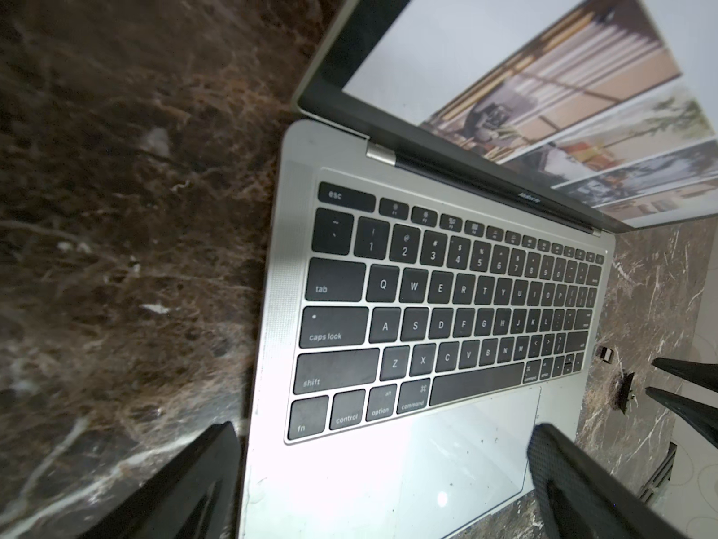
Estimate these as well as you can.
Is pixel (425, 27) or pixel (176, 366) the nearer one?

Pixel (425, 27).

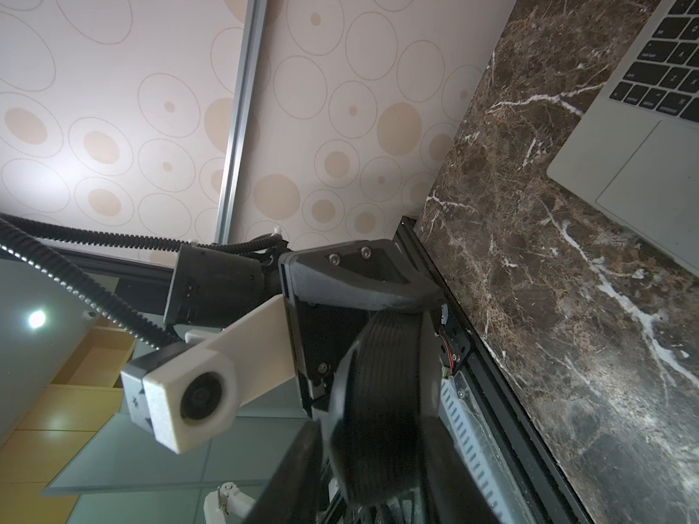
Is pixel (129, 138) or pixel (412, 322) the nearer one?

Pixel (412, 322).

